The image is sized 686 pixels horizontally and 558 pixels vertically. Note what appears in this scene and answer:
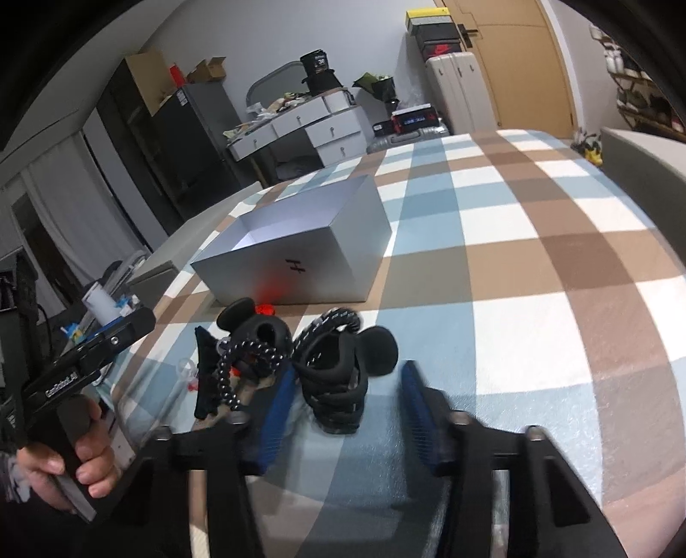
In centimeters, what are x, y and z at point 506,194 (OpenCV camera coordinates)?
(16.5, -10.8, 22.8)

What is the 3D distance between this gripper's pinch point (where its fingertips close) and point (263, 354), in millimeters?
58

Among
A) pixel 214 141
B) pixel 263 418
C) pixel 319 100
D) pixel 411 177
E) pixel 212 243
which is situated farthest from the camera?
pixel 214 141

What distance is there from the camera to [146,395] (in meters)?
0.215

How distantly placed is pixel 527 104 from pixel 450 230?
2170mm

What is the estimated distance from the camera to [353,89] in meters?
1.495

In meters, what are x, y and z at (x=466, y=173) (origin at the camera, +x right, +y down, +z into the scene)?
(0.154, -0.165, 0.299)

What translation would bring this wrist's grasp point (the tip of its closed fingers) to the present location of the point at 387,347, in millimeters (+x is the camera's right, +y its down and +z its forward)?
(18, -12, 2)

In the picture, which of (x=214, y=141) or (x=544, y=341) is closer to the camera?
(x=544, y=341)

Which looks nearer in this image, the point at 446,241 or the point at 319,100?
the point at 446,241

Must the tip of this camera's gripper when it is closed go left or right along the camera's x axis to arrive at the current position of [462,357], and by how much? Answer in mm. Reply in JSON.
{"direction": "right", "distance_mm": 59}

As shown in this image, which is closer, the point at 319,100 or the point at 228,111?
the point at 319,100

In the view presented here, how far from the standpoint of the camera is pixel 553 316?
0.119 metres

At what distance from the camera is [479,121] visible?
1151 millimetres

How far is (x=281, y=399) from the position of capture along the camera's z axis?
0.311ft

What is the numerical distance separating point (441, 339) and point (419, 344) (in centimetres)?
1.3

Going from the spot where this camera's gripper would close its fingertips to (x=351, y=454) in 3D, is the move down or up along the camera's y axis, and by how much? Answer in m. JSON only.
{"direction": "down", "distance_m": 0.040}

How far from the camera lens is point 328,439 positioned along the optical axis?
0.125m

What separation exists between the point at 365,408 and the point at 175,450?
0.314 ft

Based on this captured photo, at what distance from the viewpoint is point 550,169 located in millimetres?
234

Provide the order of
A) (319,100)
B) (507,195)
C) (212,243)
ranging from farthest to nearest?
(319,100) → (212,243) → (507,195)

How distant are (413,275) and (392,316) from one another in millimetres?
40

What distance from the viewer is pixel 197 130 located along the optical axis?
4.809 feet

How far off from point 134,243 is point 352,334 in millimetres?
3653

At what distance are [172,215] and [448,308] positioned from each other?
293.5cm

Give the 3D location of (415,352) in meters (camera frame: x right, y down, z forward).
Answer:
(0.037, 0.031, 0.146)

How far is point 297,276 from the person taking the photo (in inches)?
7.87
